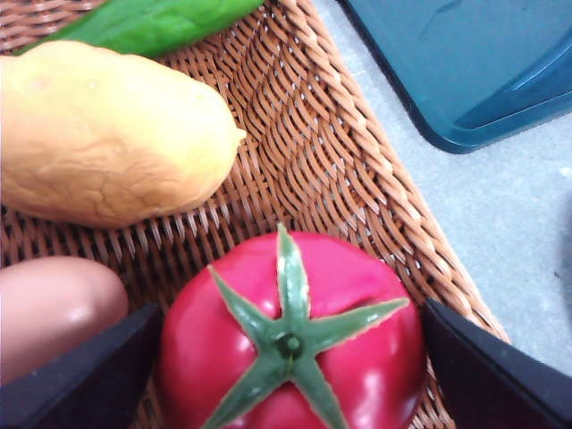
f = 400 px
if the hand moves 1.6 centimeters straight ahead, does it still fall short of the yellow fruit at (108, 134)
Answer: Yep.
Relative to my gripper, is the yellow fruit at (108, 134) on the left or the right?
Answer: Left.
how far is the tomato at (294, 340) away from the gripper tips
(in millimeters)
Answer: Around 19 millimeters.
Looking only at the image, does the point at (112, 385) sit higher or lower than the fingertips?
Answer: Lower.
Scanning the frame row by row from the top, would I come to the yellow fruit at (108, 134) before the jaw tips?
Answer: Yep.
